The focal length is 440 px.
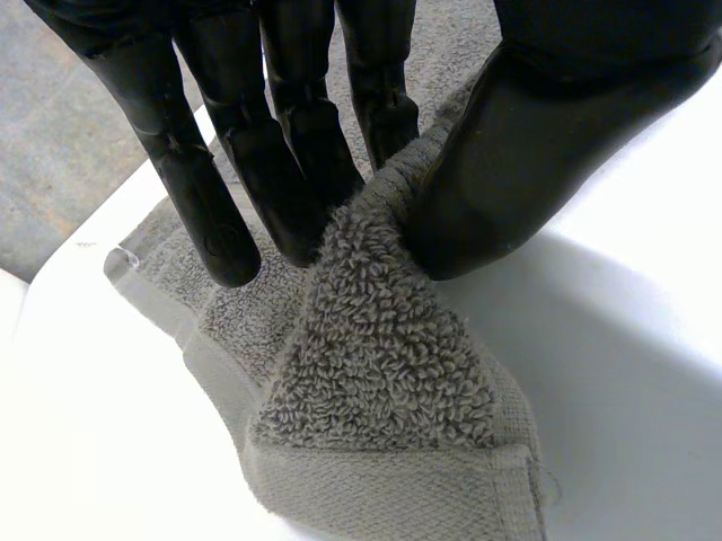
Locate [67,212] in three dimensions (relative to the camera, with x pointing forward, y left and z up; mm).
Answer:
(576, 387, 81)

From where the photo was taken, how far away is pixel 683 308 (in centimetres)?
17.0

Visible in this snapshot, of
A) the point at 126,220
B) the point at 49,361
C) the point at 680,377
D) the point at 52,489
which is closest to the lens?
the point at 680,377

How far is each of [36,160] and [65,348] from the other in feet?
1.031

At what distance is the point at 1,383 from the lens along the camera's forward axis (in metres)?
0.389

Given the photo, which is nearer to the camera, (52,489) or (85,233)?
(52,489)

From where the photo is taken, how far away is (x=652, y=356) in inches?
6.51

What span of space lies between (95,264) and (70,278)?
0.045m

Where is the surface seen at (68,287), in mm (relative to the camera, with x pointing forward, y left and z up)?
(451, 301, -14)

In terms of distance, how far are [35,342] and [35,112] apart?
11.55 inches

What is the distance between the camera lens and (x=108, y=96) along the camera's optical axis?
1.804 ft

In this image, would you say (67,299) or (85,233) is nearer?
(67,299)

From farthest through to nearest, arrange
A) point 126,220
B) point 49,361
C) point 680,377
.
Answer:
1. point 126,220
2. point 49,361
3. point 680,377

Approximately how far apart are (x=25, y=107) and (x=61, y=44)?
0.085 metres

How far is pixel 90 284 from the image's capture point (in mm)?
416

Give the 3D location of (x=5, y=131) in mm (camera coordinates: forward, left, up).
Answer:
(515, 418, 168)

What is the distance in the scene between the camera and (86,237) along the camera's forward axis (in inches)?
21.08

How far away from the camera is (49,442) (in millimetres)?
289

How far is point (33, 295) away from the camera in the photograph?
0.511 meters

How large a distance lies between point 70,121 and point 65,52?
7.7 centimetres

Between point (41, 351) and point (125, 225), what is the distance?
0.492ft

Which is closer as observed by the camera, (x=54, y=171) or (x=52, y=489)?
(x=52, y=489)

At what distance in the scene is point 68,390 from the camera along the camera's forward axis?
31.3 centimetres
